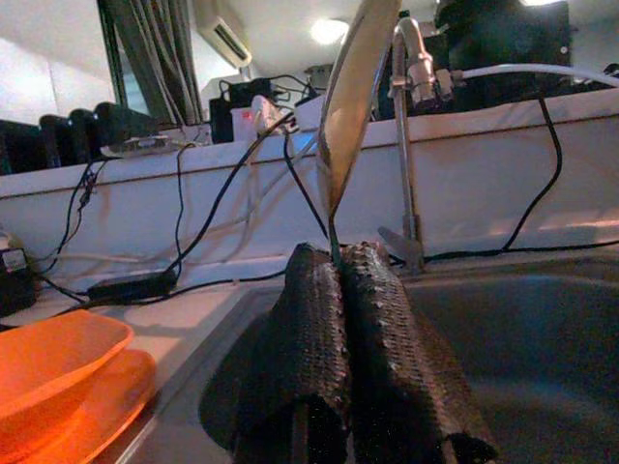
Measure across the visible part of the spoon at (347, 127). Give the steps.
Actual size ~ 1.2 cm
Edges: (321, 121), (364, 132)
Size in the image = sqrt((364 - 321)**2 + (132 - 121)**2) = 44 px
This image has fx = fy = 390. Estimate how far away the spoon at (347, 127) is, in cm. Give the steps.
Distance = focal length * actual size / size in the image = 390 * 1.2 / 44 = 10.6 cm
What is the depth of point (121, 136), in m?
0.691
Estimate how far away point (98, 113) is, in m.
0.683
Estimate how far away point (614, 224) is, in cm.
57.1
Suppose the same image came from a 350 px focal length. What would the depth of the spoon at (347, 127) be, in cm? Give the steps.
Distance = focal length * actual size / size in the image = 350 * 1.2 / 44 = 9.5 cm
